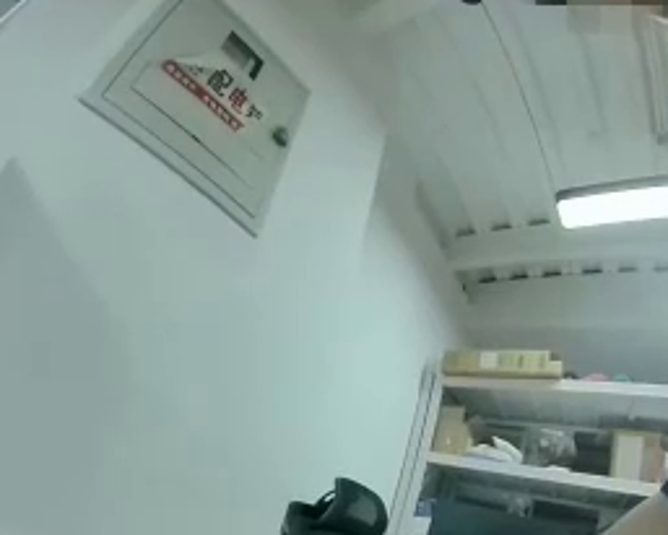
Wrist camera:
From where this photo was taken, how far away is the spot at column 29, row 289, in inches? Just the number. 20.3
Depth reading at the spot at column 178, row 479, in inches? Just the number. 25.3
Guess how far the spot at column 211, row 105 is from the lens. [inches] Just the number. 36.4
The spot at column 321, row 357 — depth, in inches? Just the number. 42.3
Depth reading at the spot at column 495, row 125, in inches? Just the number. 82.3
